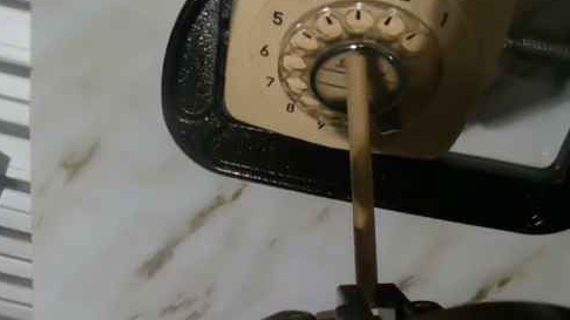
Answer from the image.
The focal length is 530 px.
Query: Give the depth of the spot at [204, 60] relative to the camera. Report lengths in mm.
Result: 331 millimetres
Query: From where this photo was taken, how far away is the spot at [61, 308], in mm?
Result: 441 millimetres
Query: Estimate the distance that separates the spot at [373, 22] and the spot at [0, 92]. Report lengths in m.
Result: 0.272 metres
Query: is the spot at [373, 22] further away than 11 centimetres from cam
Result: Yes
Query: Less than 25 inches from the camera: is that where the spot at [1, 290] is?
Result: Yes
